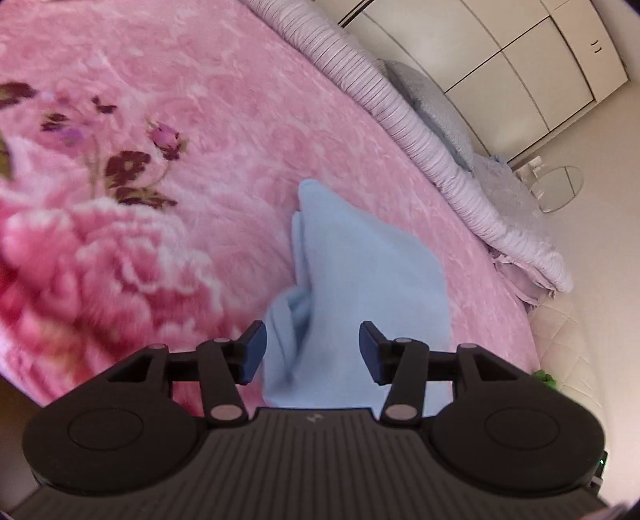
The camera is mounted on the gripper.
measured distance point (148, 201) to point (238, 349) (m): 0.149
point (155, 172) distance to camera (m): 0.207
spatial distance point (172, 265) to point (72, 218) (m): 0.077
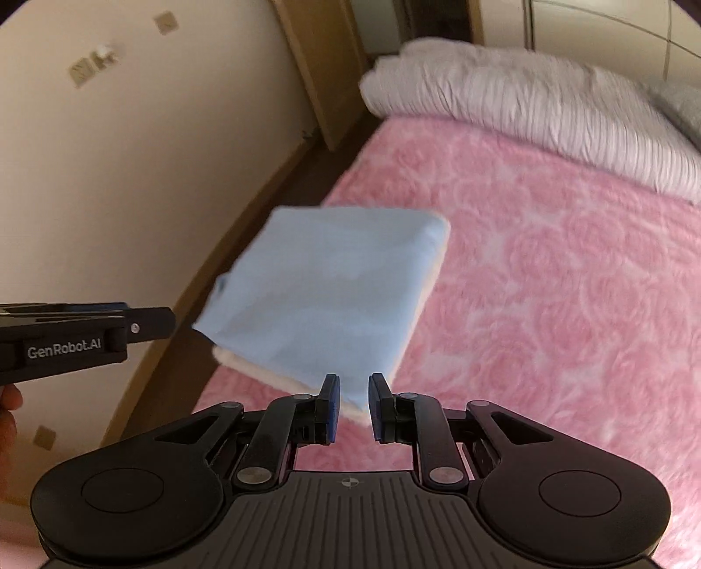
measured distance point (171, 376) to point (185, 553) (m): 1.301
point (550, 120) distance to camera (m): 0.477
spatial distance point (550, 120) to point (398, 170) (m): 0.337
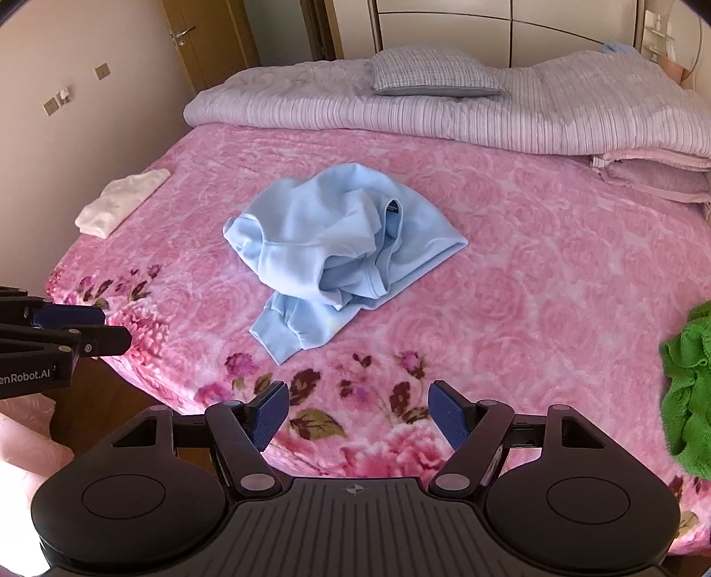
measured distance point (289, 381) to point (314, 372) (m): 0.043
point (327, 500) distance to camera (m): 0.052
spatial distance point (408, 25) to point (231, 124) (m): 1.465
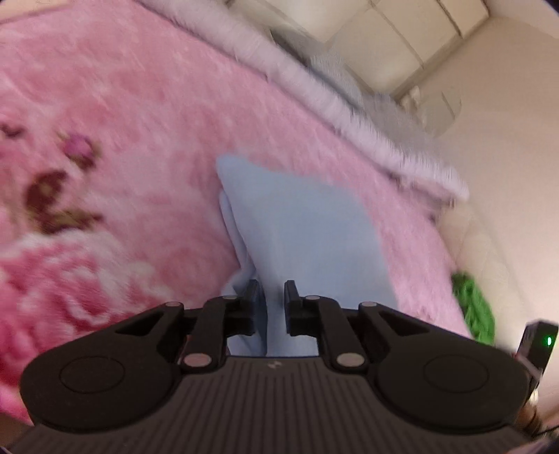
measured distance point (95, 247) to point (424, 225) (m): 1.224
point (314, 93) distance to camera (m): 0.760
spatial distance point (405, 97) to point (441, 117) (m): 0.449
